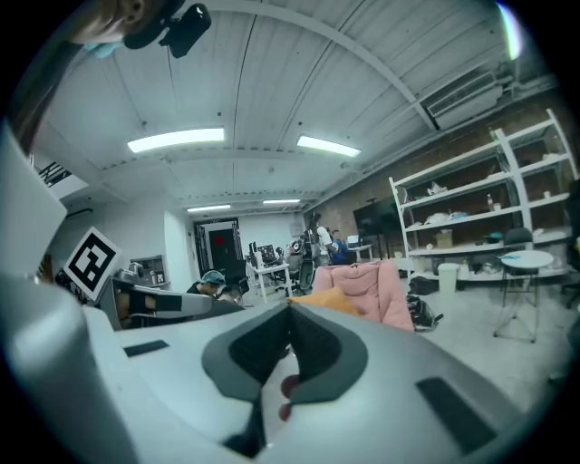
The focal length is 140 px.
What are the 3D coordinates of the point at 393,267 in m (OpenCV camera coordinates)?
(0.719, 0.229, 0.819)

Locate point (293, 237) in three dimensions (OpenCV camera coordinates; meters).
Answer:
(0.053, 0.102, 5.388)

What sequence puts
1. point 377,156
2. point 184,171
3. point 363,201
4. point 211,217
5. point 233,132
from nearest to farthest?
point 233,132 → point 184,171 → point 377,156 → point 363,201 → point 211,217

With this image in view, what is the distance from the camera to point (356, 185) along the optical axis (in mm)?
3577

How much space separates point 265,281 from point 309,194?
11.088 ft

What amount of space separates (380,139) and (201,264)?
264.85 inches

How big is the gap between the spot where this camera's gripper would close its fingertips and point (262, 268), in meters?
2.34

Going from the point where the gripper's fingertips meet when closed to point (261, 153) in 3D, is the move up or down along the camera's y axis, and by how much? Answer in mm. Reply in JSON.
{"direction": "up", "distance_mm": 1516}

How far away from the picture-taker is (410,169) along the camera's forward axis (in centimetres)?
216.3

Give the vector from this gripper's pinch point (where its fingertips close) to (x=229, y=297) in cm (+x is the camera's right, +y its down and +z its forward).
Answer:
(-51.5, 47.2, 92.6)

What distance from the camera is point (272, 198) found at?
170.84 inches

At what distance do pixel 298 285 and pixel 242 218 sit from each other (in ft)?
11.24

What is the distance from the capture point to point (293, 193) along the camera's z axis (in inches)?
182.07

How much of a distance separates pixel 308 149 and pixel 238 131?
135.6 cm

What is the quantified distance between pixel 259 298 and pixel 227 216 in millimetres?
3408

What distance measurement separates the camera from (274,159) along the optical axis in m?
2.33

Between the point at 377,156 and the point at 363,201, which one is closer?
the point at 377,156

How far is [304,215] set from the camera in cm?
555.4

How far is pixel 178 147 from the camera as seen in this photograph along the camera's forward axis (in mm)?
1537

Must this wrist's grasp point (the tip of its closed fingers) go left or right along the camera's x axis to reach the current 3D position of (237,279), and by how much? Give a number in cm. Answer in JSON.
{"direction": "left", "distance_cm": 99.1}

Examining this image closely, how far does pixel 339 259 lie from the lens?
2924mm

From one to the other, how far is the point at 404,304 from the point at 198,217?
5.82 meters

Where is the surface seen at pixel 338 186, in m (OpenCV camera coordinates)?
(1.525, -1.609, 4.187)

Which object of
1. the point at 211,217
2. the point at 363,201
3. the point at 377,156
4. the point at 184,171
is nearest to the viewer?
the point at 184,171

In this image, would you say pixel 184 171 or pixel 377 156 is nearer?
pixel 184 171

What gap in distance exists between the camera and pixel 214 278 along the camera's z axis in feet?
4.25

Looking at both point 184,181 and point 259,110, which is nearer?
point 259,110
